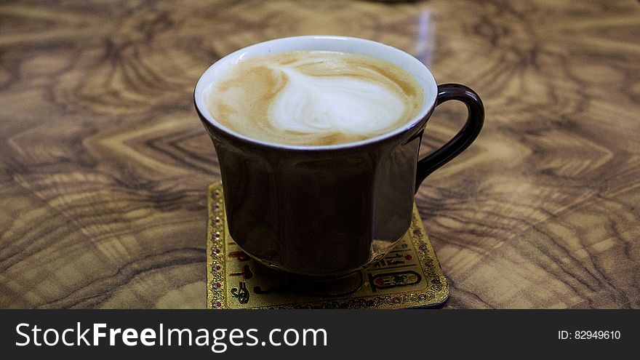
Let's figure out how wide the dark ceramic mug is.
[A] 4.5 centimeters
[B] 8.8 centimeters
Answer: [B] 8.8 centimeters
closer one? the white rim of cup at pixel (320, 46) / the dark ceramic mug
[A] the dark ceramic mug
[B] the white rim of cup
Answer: [A] the dark ceramic mug
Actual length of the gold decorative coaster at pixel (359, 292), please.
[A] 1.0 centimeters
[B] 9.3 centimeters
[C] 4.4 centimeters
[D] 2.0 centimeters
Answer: [B] 9.3 centimeters
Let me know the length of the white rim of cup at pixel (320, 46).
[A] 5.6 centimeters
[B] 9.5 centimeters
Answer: [B] 9.5 centimeters
